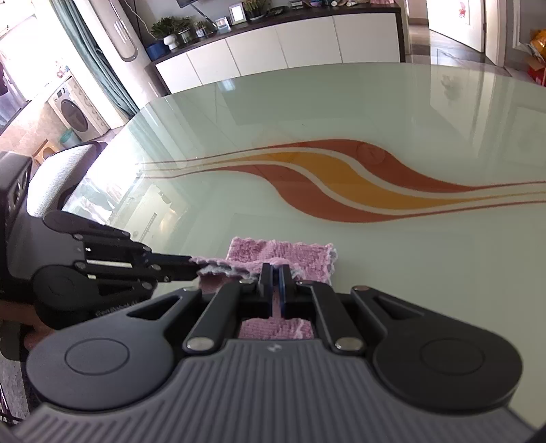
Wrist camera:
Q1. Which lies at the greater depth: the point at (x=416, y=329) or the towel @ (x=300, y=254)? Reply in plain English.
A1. Comparing how far the point at (x=416, y=329) and the towel @ (x=300, y=254) are from the camera, the farther is the towel @ (x=300, y=254).

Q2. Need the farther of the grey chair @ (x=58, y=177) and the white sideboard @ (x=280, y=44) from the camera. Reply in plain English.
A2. Between the grey chair @ (x=58, y=177) and the white sideboard @ (x=280, y=44), the more distant from the lens is the white sideboard.

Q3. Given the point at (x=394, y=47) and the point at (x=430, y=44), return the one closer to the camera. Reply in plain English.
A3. Of the two, the point at (x=394, y=47) and the point at (x=430, y=44), the one nearest the camera is the point at (x=394, y=47).

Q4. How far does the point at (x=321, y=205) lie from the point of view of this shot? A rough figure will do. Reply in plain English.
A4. The camera's distance to the point at (x=321, y=205) comes out to 26 centimeters.

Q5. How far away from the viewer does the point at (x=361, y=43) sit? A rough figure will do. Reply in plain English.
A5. The camera depth at the point at (x=361, y=43) is 119 centimeters.

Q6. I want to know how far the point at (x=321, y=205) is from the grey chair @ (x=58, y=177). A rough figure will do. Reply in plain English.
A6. The segment joining the point at (x=321, y=205) and the grey chair @ (x=58, y=177) has a length of 116 centimeters.

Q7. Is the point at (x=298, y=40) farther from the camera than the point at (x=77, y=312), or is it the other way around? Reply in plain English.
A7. Comparing the point at (x=77, y=312) and the point at (x=298, y=40), the more distant object is the point at (x=298, y=40).

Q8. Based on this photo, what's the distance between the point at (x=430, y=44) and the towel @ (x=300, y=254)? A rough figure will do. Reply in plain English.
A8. Straight-line distance, the point at (x=430, y=44) to the towel @ (x=300, y=254): 244 centimeters.

